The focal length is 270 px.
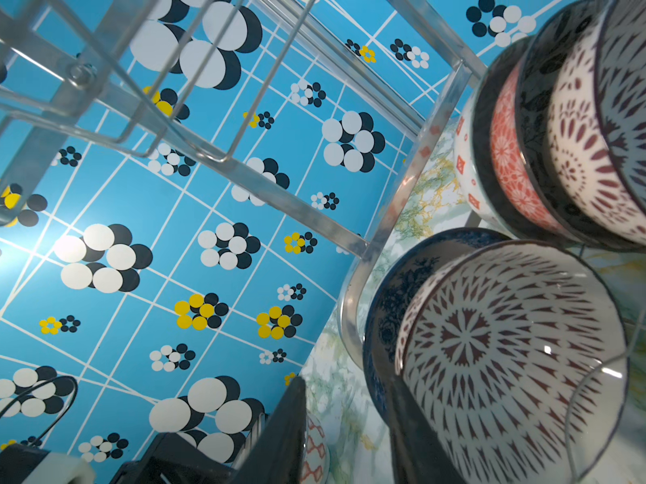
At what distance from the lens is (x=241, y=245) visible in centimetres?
59.9

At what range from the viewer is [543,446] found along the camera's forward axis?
0.134m

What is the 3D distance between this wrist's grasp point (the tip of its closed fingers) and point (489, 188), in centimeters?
12.2

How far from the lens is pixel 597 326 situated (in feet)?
0.422

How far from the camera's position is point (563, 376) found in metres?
0.142

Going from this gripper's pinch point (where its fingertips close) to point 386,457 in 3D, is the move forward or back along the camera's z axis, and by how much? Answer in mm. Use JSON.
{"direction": "back", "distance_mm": 34}

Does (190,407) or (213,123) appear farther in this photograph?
(190,407)

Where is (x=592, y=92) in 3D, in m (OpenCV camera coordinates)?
(0.095, -0.050, 0.089)

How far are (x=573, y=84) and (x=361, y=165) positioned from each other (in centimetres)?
53.3

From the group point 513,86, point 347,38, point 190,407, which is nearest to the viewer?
point 513,86

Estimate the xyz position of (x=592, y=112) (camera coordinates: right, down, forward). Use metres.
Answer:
(0.096, -0.043, 0.090)

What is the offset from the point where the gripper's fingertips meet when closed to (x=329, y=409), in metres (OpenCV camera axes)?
(0.005, 0.179, 0.301)

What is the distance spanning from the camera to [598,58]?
0.089 meters

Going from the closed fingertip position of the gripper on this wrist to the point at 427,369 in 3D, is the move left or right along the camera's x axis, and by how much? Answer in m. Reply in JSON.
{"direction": "right", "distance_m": 0.053}

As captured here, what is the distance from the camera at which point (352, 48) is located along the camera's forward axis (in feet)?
1.742

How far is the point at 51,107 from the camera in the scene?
12.2 cm

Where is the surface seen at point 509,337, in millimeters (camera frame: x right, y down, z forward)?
(113, 54, 158)

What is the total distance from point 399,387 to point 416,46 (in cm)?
51.6

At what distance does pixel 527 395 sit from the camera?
14.9 centimetres

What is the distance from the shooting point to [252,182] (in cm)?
16.4

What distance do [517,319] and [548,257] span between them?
0.051 meters

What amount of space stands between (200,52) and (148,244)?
1.190 ft

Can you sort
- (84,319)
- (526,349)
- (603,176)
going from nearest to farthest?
(603,176), (526,349), (84,319)

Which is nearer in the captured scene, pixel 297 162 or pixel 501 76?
pixel 501 76

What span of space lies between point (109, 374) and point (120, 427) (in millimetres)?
117

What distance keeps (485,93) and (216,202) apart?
0.532 m

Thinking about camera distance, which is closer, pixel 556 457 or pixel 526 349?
pixel 556 457
